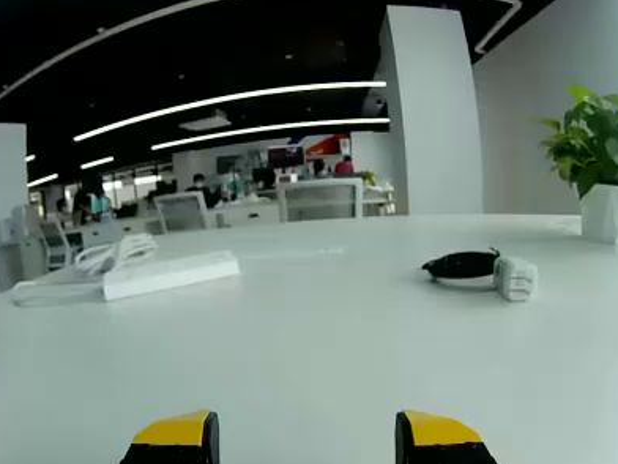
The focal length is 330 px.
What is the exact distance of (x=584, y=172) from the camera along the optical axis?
52.6 cm

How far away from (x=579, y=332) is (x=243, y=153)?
531.0 centimetres

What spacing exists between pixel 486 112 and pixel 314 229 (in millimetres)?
3378

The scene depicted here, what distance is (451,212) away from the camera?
9.654 ft

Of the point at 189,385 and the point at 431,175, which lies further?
the point at 431,175

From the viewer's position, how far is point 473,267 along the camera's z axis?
382 mm

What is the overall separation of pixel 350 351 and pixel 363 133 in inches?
205.12

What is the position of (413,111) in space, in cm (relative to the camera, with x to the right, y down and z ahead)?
(96.6, -114.5, 286.6)

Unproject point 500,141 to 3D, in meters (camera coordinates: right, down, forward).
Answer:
(2.077, -1.048, 3.128)

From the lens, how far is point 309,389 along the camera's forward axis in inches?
7.88

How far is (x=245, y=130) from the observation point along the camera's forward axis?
5.079 metres

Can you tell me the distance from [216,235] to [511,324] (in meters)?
0.920

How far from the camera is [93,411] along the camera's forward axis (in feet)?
0.539

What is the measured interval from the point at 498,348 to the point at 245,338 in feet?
0.732

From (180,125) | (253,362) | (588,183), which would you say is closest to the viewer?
(253,362)

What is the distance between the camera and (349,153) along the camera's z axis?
5150 millimetres

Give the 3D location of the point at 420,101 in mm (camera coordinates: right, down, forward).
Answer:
(1032, -1247, 2855)

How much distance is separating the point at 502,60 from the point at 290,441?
3.903 meters

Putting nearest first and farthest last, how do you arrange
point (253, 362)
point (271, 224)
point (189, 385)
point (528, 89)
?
point (189, 385), point (253, 362), point (271, 224), point (528, 89)

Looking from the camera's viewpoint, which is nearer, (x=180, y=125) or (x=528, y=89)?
(x=528, y=89)

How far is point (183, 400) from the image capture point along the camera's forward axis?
18.7 centimetres

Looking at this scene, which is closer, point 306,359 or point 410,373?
point 410,373

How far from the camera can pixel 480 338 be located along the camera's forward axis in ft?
0.809
